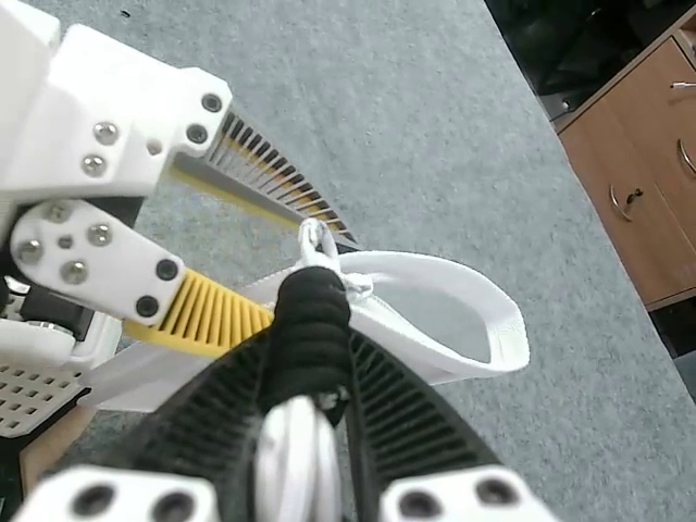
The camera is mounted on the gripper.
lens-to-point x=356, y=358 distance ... 11 cm
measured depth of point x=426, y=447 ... 9 cm
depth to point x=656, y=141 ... 114 cm
